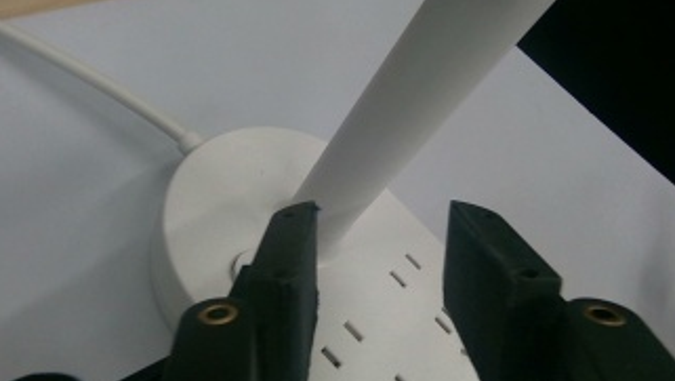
Out of the spot at (375, 104) and the spot at (186, 106), the one further from the camera is the spot at (186, 106).
A straight line from the spot at (53, 369) to the spot at (11, 91) would be 11.2 cm long.
The z-distance from the camera to the spot at (53, 369) is 13.5 cm.
The spot at (85, 226) appears at a camera distance of 16.4 cm.
The Euclidean distance from the spot at (375, 104) to the spot at (186, 106) measures 13.2 cm.
distance from the spot at (570, 327) to the spot at (85, 226) is roughly 15.9 cm
In camera coordinates, the spot at (11, 91) has a depth of 18.1 cm.
